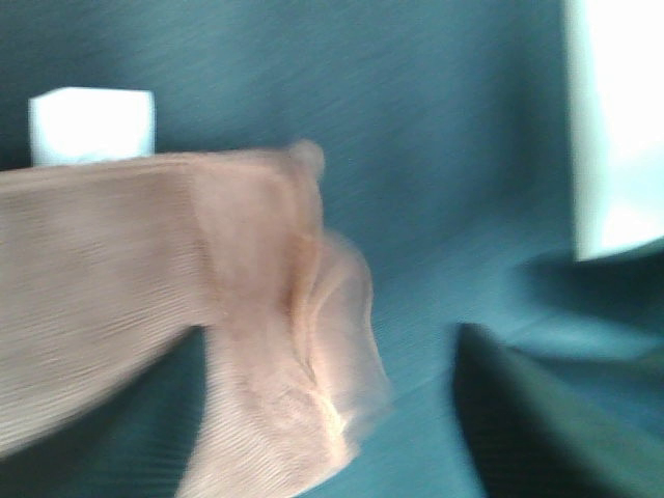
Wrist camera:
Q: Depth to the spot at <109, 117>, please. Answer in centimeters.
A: I'd say 17.2 cm.
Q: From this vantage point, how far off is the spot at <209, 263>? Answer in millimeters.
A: Approximately 196 mm.
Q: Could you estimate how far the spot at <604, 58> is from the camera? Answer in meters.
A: 0.381 m, roughly.
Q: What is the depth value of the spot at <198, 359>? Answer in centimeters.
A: Depth: 11.2 cm.
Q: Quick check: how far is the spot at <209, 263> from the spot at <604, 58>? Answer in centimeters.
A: Straight line: 33.9 cm.
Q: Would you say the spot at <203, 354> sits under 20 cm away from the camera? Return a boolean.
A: True
